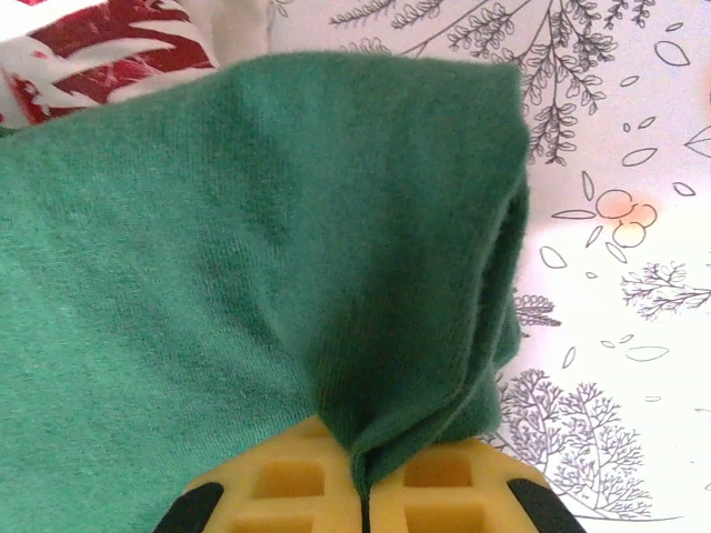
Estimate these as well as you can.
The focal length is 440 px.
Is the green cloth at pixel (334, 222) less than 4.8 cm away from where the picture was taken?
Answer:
nope
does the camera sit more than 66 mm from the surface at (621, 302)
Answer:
yep
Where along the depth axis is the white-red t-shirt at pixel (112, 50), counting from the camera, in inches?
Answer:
4.8 in
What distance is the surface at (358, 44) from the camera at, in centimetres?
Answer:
14.4 cm
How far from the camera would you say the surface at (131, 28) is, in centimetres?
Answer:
12.2 cm
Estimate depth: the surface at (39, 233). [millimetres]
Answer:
113 mm
